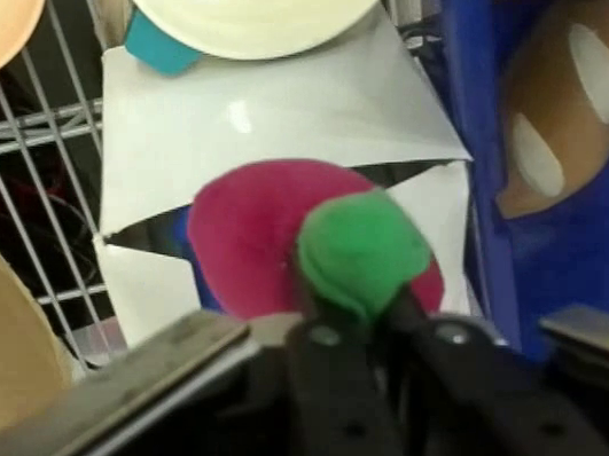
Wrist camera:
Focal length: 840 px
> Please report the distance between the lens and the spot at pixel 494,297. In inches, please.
13.9 in
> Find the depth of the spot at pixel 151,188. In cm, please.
32.5 cm
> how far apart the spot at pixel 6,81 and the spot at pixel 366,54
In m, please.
0.184 m
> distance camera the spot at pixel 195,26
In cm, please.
35.2 cm
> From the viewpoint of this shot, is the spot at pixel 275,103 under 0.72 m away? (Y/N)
Y
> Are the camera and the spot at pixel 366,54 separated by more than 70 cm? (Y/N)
N
